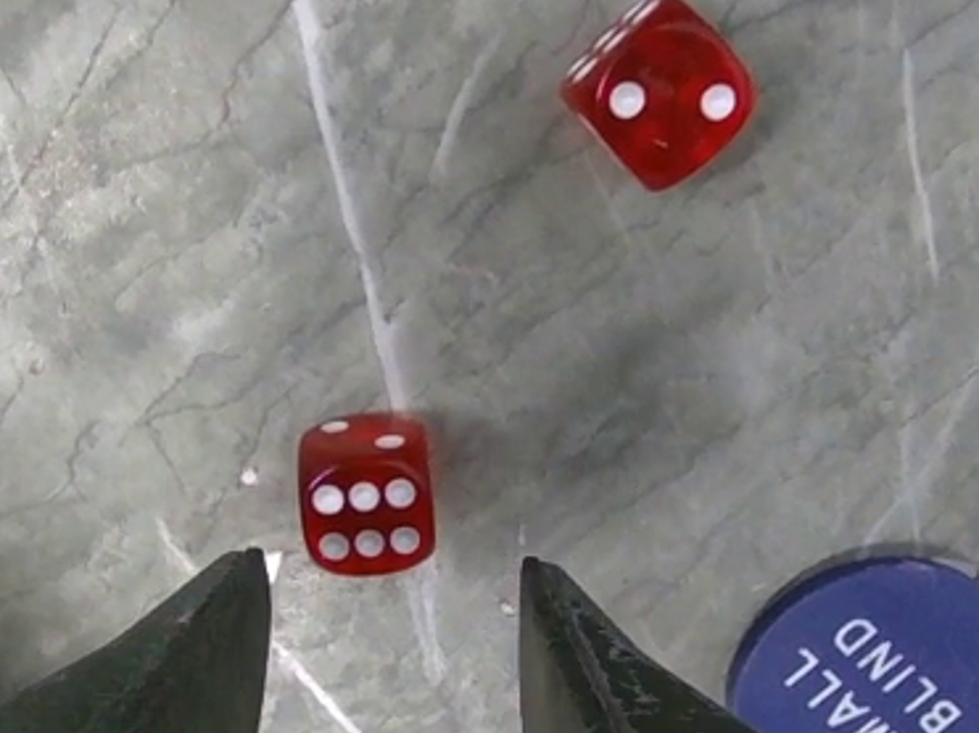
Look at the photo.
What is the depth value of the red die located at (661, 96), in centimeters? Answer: 13.3 centimeters.
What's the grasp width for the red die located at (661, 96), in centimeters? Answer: It's about 1.9 centimeters across.
